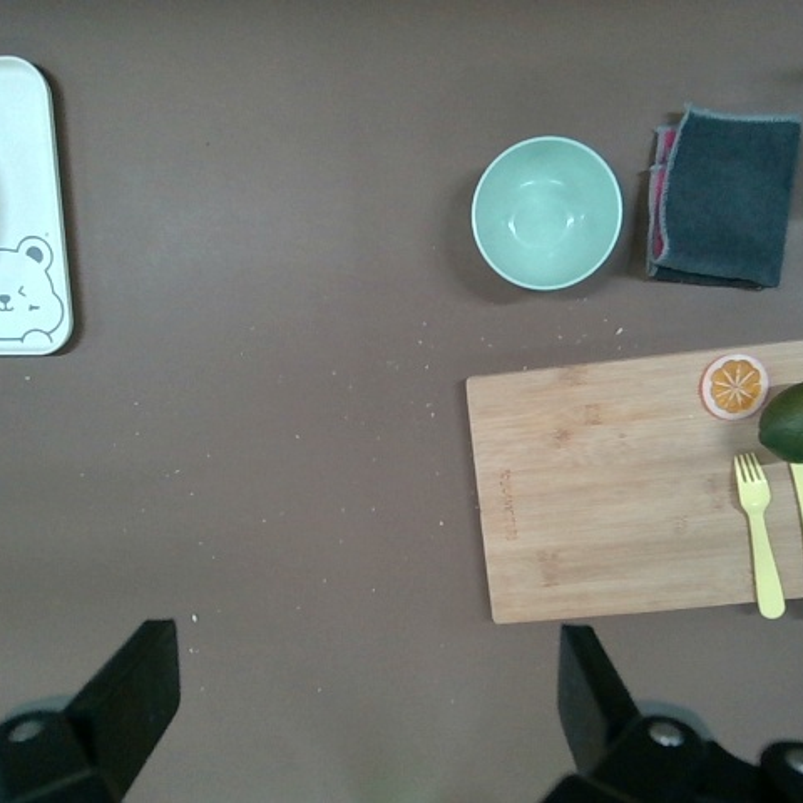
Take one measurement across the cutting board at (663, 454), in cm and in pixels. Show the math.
Actual span ≈ 23.8 cm
Endpoints: (653, 357), (681, 608)
Apparent span = √((681 − 653)² + (608 − 357)²) = 253 px
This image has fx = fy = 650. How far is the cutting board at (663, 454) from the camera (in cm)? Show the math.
Distance from the camera = focal length × actual span / apparent span = 650 × 23.8 / 253 = 61.1 cm
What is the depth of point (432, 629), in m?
0.64
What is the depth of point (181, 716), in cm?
67.7
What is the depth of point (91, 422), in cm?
63.2
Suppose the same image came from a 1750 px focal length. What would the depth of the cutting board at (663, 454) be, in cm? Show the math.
Distance from the camera = focal length × actual span / apparent span = 1750 × 23.8 / 253 = 164.6 cm
